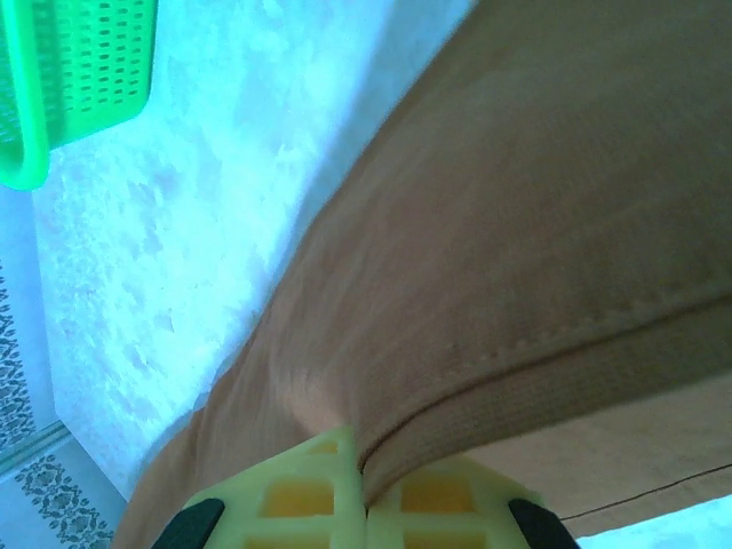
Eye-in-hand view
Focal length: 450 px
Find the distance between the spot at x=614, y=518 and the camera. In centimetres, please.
Maybe 23.9cm.
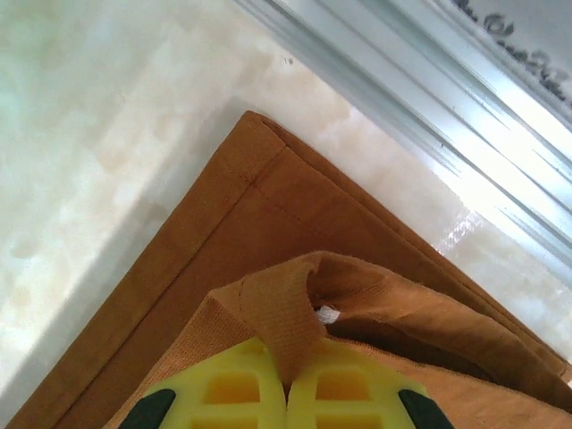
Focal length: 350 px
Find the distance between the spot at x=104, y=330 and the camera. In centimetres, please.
Maybe 14.8cm.
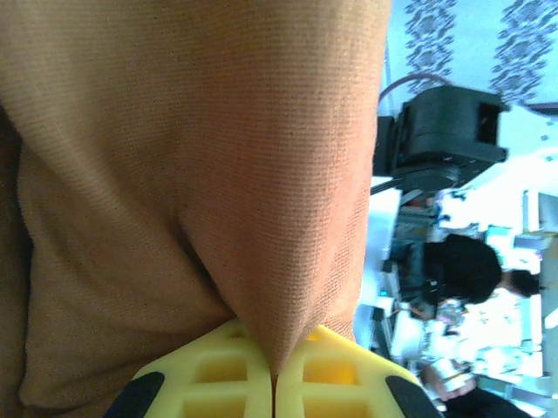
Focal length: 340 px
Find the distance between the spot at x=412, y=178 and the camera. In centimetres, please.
Maybe 30.4cm.
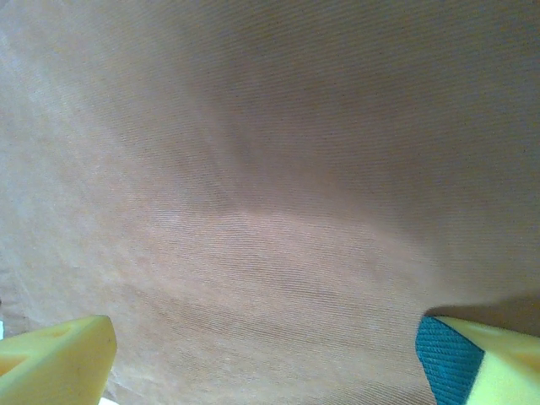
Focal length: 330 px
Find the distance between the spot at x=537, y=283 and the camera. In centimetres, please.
Maybe 7.8cm.
